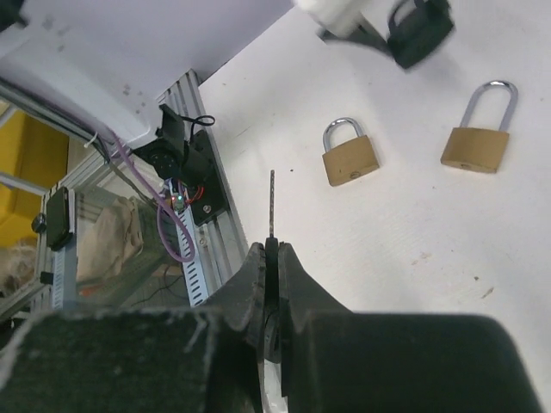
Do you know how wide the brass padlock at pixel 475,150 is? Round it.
0.06 meters.
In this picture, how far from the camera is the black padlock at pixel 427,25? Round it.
0.30 meters.
